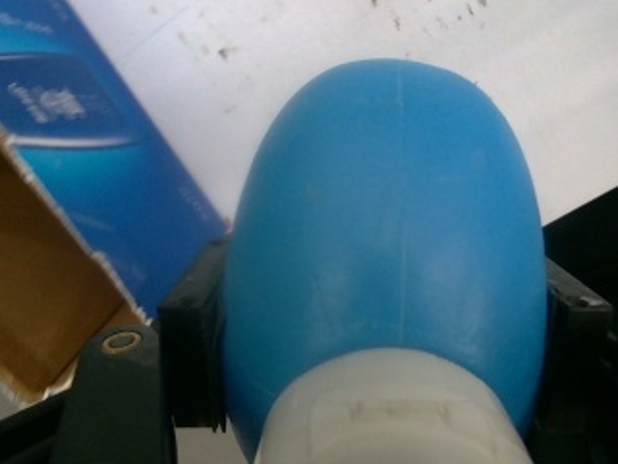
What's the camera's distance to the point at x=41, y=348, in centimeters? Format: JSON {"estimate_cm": 25.7}
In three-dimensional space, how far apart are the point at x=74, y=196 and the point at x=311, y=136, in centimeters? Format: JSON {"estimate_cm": 17.2}
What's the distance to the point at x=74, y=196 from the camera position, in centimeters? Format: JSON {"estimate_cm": 20.7}
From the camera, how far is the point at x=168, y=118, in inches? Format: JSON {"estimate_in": 13.3}
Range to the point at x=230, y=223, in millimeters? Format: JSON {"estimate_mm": 365}
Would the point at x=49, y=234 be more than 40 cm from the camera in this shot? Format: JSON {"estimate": false}
